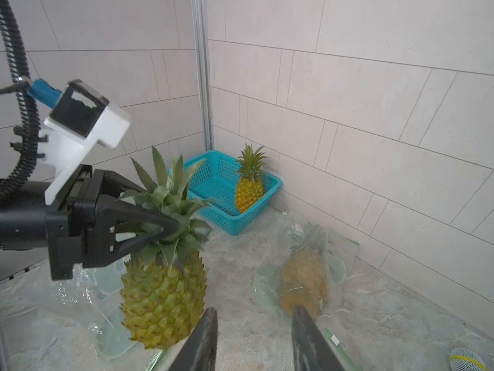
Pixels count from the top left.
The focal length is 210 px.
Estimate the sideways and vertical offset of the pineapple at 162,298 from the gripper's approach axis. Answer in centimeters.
The gripper should go 11.3 cm left and 12.9 cm down.
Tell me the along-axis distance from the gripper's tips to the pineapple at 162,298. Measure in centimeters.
11.2 cm along the approach axis.
